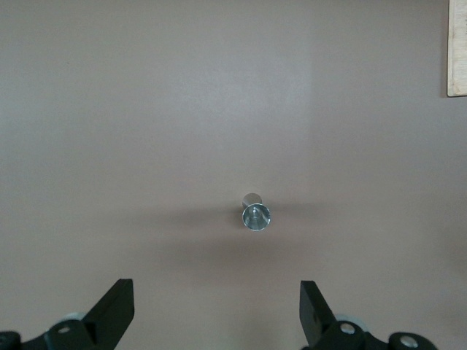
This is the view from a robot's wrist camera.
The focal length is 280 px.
Q1. State the distance between the gripper fingertips and the small shiny metal jigger at 255,213. [centimeters]
A1. 32.7 cm

